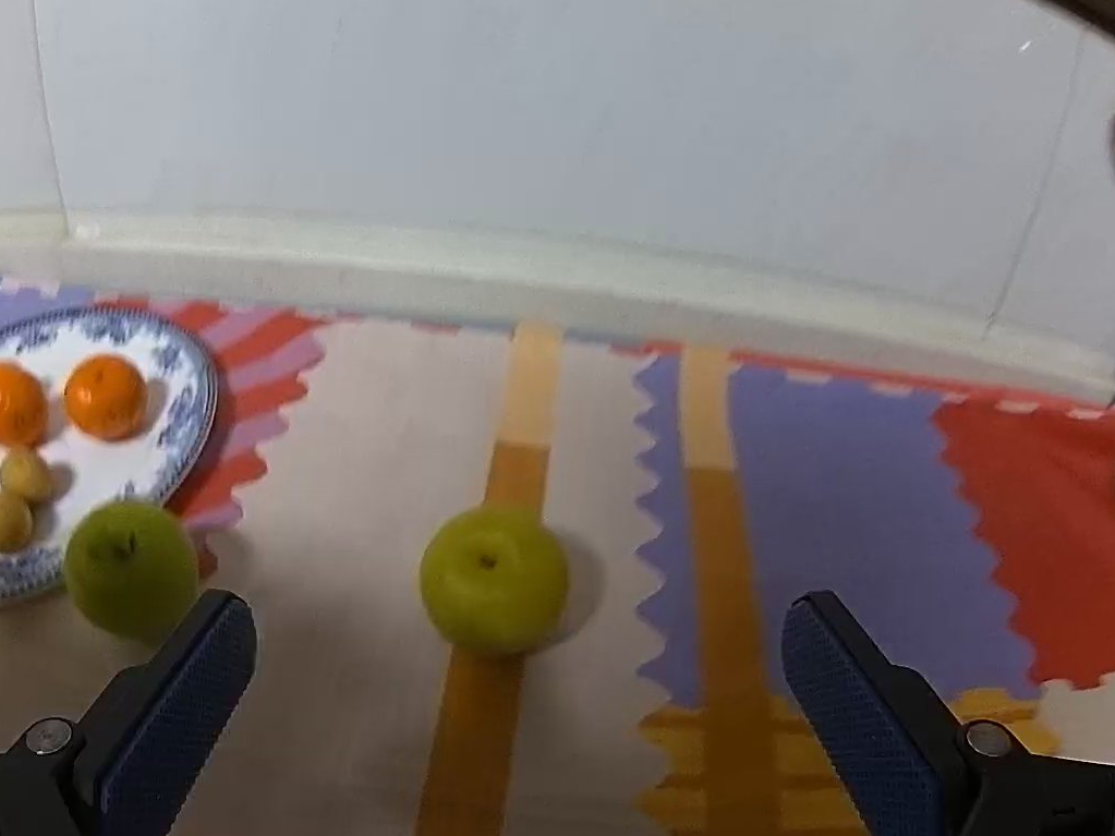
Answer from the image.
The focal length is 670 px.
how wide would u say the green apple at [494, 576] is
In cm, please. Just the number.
4.5
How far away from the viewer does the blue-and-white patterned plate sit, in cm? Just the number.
26.1
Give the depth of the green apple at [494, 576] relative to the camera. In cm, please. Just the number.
19.6
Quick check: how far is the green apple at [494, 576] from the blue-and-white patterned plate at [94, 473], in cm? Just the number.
19.8
